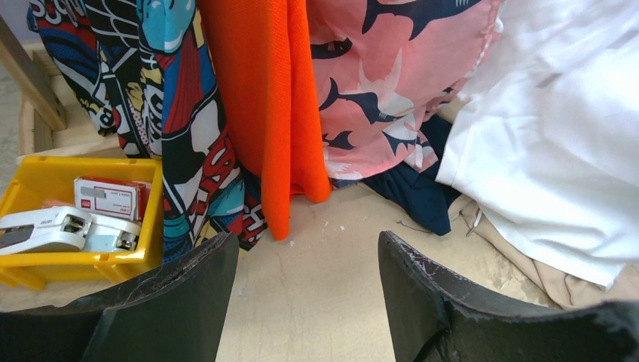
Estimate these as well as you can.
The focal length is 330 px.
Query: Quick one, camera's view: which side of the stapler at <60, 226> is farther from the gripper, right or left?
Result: left
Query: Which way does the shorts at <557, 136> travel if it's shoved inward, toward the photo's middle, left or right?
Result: left
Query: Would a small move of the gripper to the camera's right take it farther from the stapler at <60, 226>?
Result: yes
